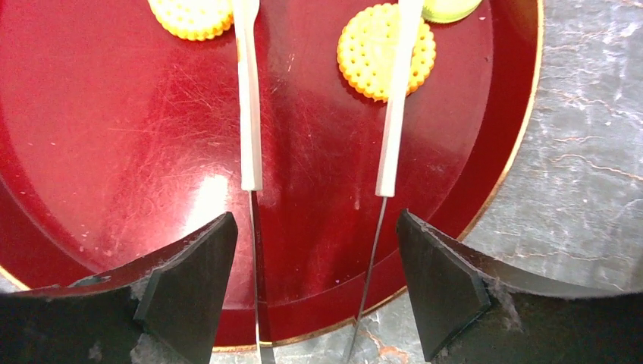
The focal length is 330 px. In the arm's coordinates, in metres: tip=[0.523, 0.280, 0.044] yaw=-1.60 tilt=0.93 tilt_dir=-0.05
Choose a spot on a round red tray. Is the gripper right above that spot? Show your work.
Round red tray: at (119, 106)
Spot straight below the gripper: (315, 216)
Error right in the picture ~ -0.105 m
Error up in the picture ~ 0.058 m
Picture right, in the arm's axes = (cos(yaw), sin(yaw)) = (cos(-1.60), sin(-1.60)) = (-0.029, -1.000)
Picture up, in the arm's axes = (-sin(yaw), cos(yaw)) = (1.000, -0.029)
Move = error right * picture right + error up * picture up = -0.105 * (-0.029, -1.000) + 0.058 * (1.000, -0.029) = (0.061, 0.103) m
Goal = tip + move = (0.523, 0.280) + (0.061, 0.103) = (0.584, 0.383) m
Length of the move = sqrt(0.061**2 + 0.103**2) = 0.120 m
Lined up (within 0.02 m)? 0.120 >= 0.02, so no
